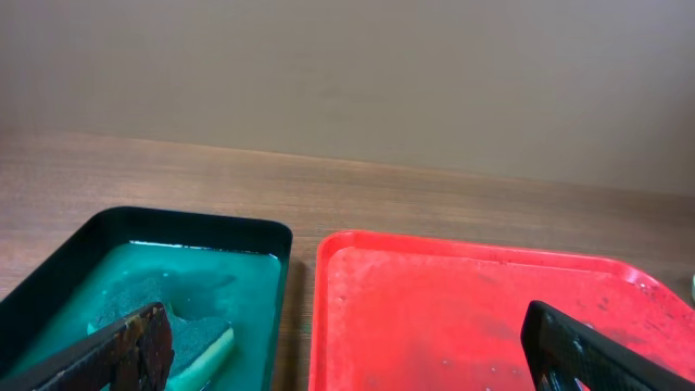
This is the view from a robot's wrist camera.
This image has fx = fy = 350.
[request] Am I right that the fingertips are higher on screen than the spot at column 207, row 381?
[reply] yes
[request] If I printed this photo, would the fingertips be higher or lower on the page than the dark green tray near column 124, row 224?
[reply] lower
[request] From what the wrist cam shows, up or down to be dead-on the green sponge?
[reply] down
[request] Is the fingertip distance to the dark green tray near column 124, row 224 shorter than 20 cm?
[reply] no
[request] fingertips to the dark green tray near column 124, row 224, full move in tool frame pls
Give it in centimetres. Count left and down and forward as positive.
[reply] (+22.0, +10.4, +22.6)
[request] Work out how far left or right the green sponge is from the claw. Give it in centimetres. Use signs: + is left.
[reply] +10.1
